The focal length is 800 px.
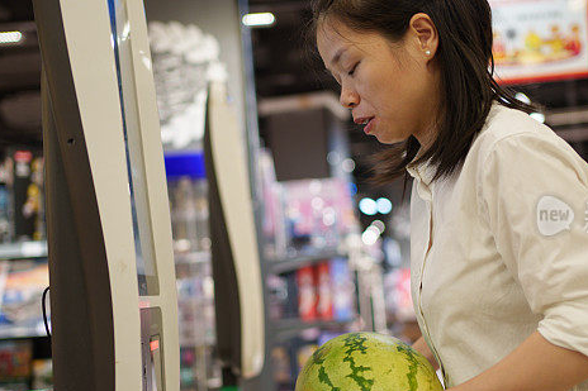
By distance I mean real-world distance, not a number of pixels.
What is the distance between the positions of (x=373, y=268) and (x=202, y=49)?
10.3 meters

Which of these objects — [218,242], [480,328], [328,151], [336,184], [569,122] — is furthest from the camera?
[569,122]

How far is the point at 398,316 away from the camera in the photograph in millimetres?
28141

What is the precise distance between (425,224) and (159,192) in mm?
499

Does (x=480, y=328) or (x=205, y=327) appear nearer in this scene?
(x=480, y=328)

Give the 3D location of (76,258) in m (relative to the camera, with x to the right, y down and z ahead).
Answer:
(-0.30, 0.09, 1.11)

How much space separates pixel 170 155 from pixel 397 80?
4553 mm

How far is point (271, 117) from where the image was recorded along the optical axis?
14.8 metres

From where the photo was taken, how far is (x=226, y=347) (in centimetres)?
320

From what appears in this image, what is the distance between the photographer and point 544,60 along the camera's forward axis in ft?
19.9

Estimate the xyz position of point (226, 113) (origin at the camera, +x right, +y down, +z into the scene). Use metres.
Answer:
(-0.29, -0.35, 3.47)

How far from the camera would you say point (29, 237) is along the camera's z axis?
6083 millimetres

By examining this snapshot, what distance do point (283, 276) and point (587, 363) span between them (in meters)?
6.87

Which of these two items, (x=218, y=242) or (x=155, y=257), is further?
(x=218, y=242)

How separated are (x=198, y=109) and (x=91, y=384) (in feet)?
16.1

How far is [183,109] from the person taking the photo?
5931mm

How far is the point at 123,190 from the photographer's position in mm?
1127

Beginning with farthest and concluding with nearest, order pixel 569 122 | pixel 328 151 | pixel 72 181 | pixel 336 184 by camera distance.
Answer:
pixel 569 122, pixel 328 151, pixel 336 184, pixel 72 181

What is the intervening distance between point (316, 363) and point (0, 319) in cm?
508

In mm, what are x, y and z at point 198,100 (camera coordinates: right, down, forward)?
(-710, -705, 5993)

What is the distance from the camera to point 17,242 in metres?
6.05

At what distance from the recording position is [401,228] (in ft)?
107

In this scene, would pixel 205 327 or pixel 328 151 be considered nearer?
pixel 205 327
